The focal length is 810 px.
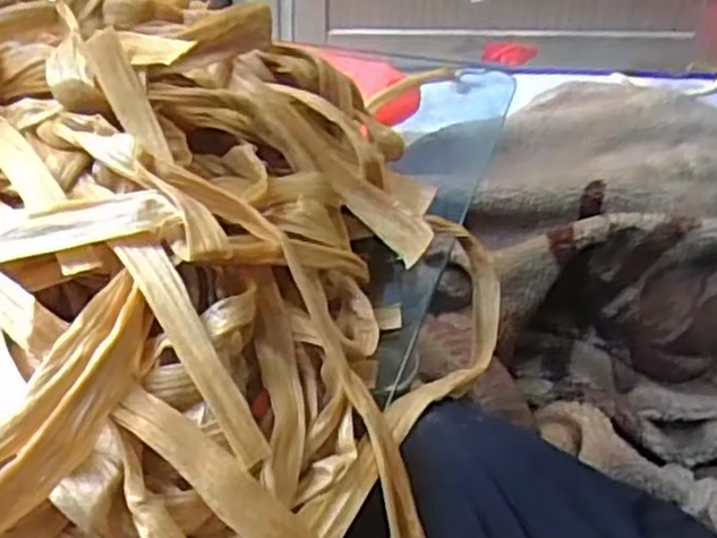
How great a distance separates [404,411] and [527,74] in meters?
1.501

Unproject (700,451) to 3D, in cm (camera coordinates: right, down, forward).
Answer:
(30.1, 16.7, 77.2)

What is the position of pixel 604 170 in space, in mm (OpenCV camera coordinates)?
(242, -95, 895)

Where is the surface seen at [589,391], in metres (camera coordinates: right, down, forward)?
(0.210, 0.117, 0.790)

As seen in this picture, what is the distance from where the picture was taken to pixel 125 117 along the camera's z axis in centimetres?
42.9

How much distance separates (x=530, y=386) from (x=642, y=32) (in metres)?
1.249

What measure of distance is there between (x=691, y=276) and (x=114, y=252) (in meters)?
0.597

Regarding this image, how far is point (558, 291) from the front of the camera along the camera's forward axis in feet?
2.669

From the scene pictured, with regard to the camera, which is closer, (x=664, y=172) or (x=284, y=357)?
(x=284, y=357)

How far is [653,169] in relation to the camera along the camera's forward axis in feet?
2.869

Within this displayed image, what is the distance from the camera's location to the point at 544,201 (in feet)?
2.948

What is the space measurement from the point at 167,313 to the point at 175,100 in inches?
5.93

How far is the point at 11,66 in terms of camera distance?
483 millimetres

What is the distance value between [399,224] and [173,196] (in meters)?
0.156

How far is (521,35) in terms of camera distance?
1822mm

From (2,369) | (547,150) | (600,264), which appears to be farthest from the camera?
(547,150)

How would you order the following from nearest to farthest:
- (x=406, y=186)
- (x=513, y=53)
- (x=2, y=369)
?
(x=2, y=369)
(x=406, y=186)
(x=513, y=53)

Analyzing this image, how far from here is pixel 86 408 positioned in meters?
0.336

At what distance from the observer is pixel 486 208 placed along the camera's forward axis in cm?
90.9

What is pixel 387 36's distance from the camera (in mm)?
1763

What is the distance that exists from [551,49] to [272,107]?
1.445 m

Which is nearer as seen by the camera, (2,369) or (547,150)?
(2,369)
